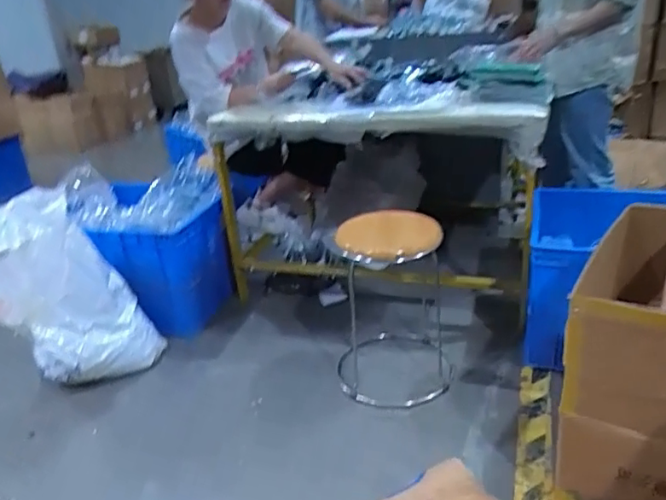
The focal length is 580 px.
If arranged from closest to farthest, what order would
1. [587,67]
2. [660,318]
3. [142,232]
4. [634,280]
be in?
[660,318]
[634,280]
[142,232]
[587,67]

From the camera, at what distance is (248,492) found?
1.534m

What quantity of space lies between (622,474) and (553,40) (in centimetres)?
158.2

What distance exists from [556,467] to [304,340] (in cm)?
91.9

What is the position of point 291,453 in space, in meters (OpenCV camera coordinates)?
(-0.114, 0.552, 1.568)

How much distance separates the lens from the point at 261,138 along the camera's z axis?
2021 mm

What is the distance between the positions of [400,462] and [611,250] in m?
0.809

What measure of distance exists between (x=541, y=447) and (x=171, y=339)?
129.7 centimetres

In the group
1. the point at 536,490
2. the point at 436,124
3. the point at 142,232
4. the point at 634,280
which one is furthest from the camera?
the point at 142,232

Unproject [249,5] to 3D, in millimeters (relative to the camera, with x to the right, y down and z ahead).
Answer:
(-294, -859, 2032)

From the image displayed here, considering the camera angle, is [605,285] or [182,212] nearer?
[605,285]

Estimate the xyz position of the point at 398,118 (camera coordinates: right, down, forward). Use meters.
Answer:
(0.202, -0.405, 1.779)

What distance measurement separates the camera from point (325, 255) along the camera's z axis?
2.103 metres

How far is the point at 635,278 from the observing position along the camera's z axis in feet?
5.238

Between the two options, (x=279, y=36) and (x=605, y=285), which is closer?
(x=605, y=285)

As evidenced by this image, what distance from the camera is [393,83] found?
2.314m

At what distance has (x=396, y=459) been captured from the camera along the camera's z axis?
147.7 centimetres

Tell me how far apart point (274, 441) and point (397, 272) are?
0.735 m

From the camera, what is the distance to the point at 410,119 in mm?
1814

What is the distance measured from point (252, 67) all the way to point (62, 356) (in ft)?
4.931

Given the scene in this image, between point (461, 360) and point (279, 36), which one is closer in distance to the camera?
point (461, 360)

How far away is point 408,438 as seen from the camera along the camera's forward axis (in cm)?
154.6

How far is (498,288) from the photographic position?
198.9cm
